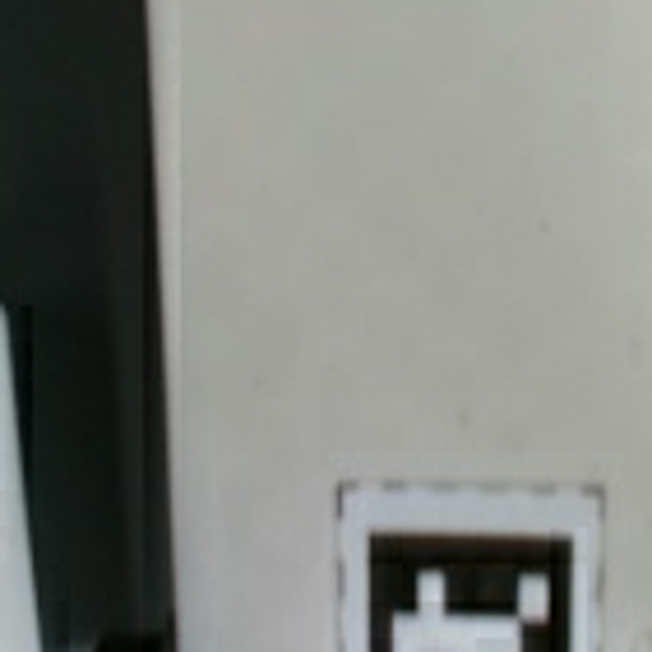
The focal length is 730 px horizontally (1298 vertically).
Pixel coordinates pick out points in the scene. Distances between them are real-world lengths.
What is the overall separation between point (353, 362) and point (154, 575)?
204 mm

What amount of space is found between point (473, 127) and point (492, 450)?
17 millimetres

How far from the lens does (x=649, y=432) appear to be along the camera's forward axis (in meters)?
0.064

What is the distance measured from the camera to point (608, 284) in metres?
0.063

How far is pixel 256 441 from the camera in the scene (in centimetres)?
6.9

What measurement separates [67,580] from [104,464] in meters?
0.027

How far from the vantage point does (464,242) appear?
0.210 feet

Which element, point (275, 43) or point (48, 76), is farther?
point (48, 76)

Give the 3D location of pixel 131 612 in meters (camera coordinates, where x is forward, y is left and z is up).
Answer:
(0.259, 0.065, -0.055)

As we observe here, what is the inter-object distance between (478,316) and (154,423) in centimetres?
19.5

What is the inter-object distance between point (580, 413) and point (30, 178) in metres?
0.206

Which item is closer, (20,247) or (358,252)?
(358,252)

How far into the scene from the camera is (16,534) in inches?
9.72

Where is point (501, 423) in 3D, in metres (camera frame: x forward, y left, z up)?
(0.065, -0.016, -0.005)

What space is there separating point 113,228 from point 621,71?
0.199m

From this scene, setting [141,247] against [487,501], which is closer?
[487,501]

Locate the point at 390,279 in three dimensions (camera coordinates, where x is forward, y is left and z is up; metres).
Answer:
(0.065, -0.006, 0.002)

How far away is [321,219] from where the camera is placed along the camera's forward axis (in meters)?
0.065

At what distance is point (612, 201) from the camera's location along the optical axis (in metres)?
0.062

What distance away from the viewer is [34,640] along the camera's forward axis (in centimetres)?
25.8

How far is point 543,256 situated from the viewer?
6.3 centimetres
